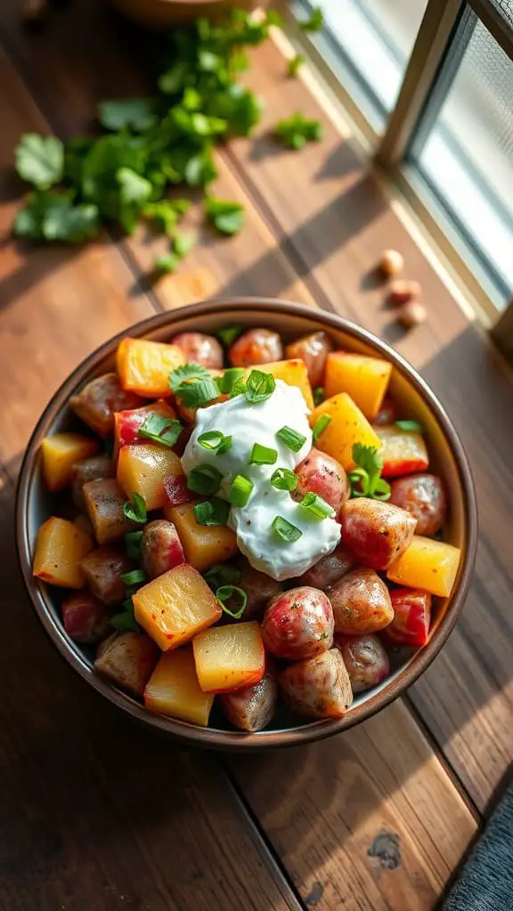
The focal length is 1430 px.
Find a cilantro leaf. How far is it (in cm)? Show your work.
Pixel: (128, 114)
Edge pixels: (99, 114), (155, 115)
Size in the image = sqrt((155 - 99)^2 + (115 - 114)^2) = 56 px
Real size ≈ 2.7 cm
Depth = focal length * real size / size in the image = 1430 * 2.7 / 56 = 68.9 cm
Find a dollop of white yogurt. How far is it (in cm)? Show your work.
Pixel: (264, 493)
Edge pixels: (236, 396), (295, 575)
Size in the image = sqrt((295 - 236)^2 + (575 - 396)^2) = 188 px
Real size ≈ 7.2 cm
Depth = focal length * real size / size in the image = 1430 * 7.2 / 188 = 54.8 cm
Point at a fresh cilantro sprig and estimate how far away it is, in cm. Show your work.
Pixel: (368, 473)
Edge pixels: (360, 443), (374, 499)
Size in the image = sqrt((374 - 360)^2 + (499 - 443)^2) = 58 px
Real size ≈ 2.3 cm
Depth = focal length * real size / size in the image = 1430 * 2.3 / 58 = 56.7 cm
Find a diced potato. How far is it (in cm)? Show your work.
Pixel: (175, 607)
Edge pixels: (141, 624), (209, 590)
Size in the image = sqrt((209 - 141)^2 + (624 - 590)^2) = 76 px
Real size ≈ 2.9 cm
Depth = focal length * real size / size in the image = 1430 * 2.9 / 76 = 54.6 cm
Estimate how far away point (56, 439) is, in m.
0.58
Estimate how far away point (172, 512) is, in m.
0.56
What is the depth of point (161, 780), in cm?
59.7
